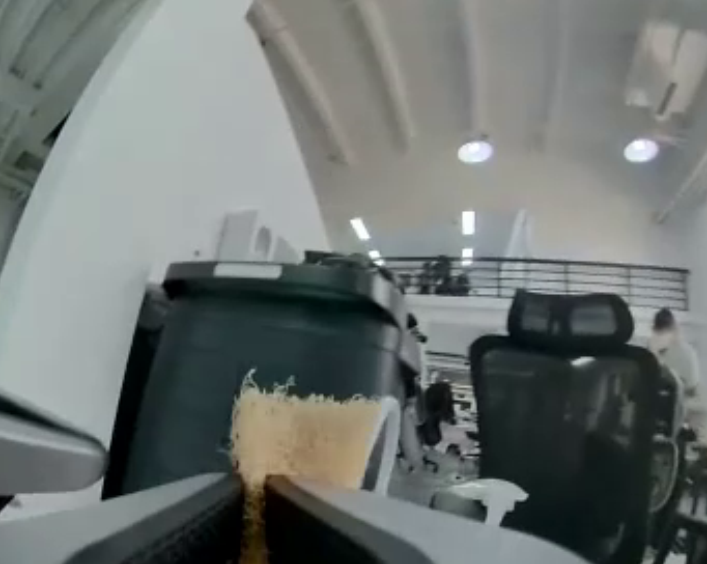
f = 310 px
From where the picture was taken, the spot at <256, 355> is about 20.5 inches away.
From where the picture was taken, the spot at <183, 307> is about 22.8 inches away.
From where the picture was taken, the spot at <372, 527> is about 2.5 inches away.
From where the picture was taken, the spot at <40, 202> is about 14.1 inches away.
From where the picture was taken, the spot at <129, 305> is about 20.0 inches away.
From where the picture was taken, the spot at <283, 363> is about 20.2 inches away.
